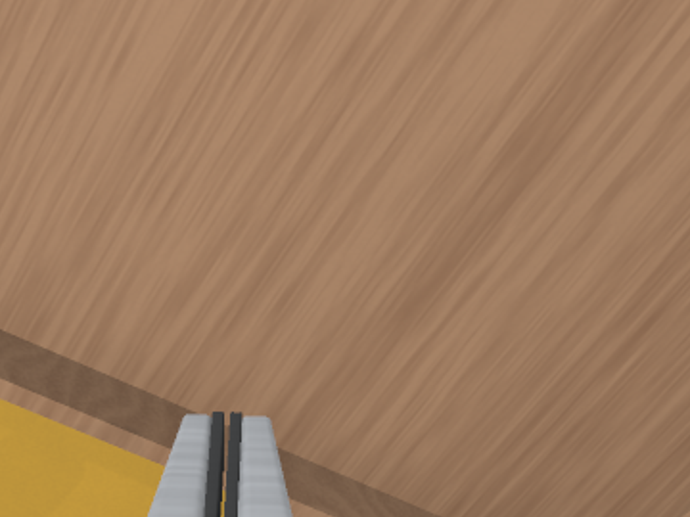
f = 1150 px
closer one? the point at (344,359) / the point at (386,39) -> The point at (386,39).
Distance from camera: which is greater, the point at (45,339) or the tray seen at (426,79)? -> The point at (45,339).
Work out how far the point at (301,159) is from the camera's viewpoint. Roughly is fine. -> 7 inches.
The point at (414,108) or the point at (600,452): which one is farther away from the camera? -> The point at (600,452).
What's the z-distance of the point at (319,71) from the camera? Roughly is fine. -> 6 inches.
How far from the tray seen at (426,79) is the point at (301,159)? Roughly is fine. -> 1 inch.
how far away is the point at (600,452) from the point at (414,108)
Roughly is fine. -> 3 inches.
